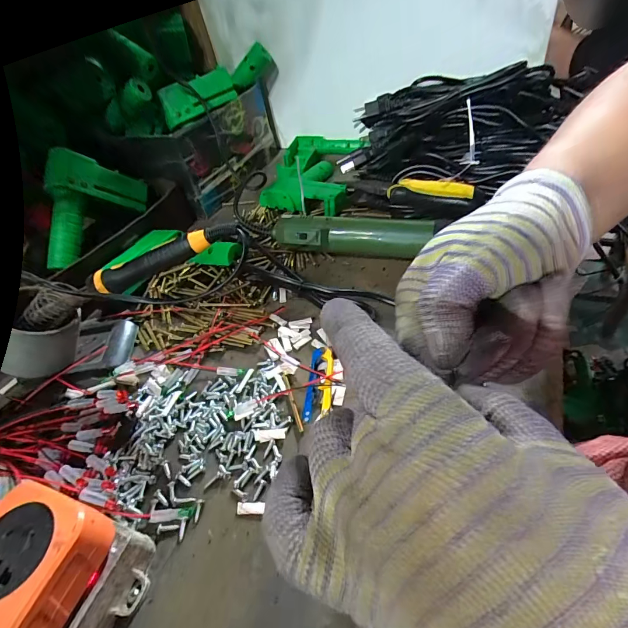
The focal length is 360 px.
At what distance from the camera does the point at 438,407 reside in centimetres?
10.0

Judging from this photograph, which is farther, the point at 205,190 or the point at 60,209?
the point at 205,190

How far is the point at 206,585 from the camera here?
0.691 ft

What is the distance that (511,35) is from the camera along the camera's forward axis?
583mm

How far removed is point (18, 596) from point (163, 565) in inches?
3.02

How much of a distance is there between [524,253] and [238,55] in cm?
57.4

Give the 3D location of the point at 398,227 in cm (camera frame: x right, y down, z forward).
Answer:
(9.0, -9.1, 37.9)

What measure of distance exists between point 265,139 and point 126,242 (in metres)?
0.311

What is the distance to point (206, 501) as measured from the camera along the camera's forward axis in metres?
0.243

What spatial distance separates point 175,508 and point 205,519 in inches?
0.93

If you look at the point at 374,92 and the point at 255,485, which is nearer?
the point at 255,485

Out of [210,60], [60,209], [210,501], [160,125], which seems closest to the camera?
[210,501]

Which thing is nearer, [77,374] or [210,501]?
[210,501]

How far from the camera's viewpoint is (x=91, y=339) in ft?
1.196

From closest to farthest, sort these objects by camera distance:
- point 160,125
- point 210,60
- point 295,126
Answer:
point 160,125 → point 210,60 → point 295,126

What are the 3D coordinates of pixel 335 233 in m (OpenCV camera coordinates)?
(0.023, -0.089, 0.393)

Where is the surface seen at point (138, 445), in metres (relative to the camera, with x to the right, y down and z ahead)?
(-0.135, 0.101, 0.276)

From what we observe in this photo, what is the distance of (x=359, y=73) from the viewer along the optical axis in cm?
52.8

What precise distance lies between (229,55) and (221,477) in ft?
1.993

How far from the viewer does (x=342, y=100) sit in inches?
24.51

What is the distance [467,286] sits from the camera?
161mm

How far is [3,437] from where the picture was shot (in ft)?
0.953

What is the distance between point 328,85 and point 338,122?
147mm
